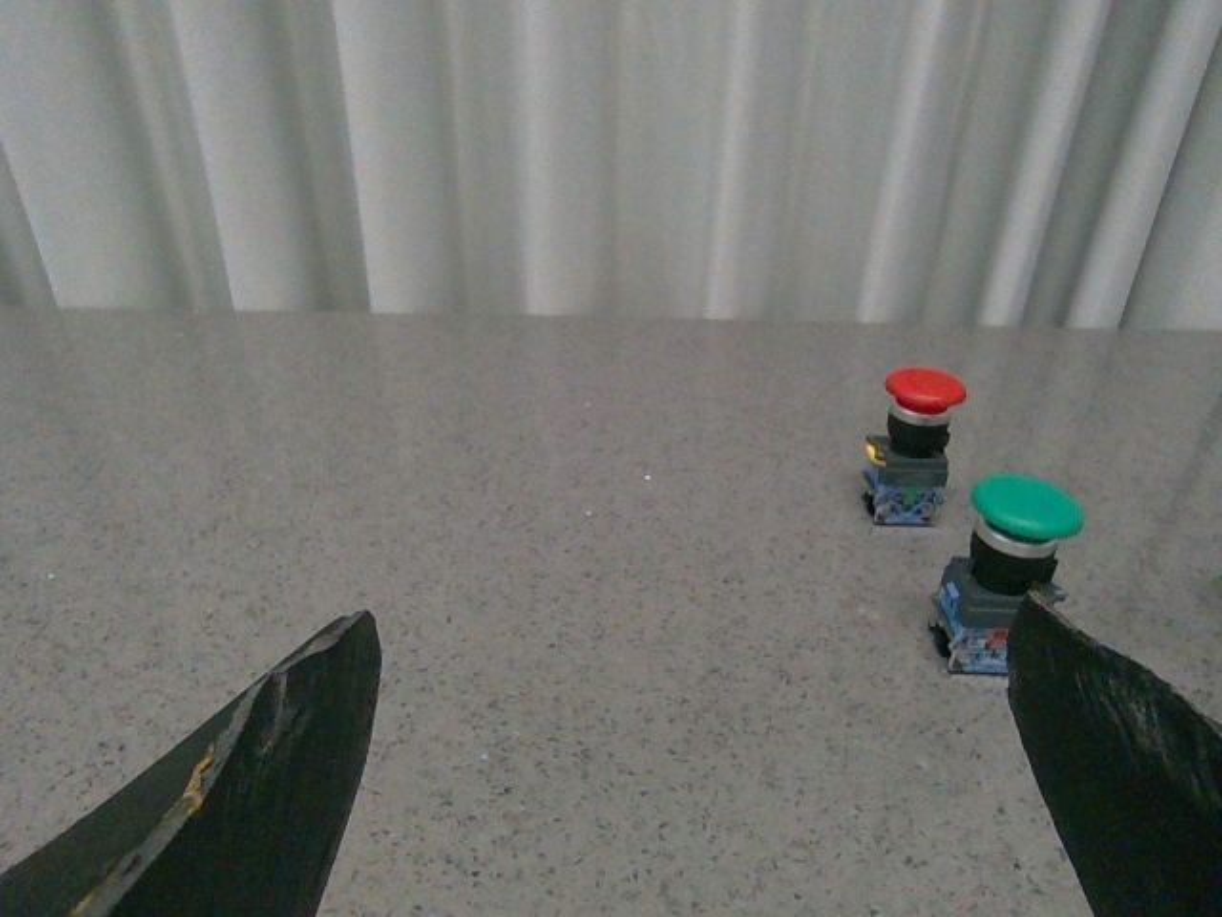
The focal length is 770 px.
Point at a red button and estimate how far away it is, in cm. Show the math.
Position in the image: (923, 390)
Endpoints: (888, 390), (965, 390)
Size in pixels = 965 - 888 = 77 px
Physical size: about 3.5 cm
Distance from the camera = focal length * physical size / size in pixels = 770 * 3.5 / 77 = 35.0 cm
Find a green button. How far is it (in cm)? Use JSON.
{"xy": [1024, 507], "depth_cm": 27.0}
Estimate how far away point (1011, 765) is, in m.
0.26
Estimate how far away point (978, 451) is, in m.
0.47
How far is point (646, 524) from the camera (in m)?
0.40
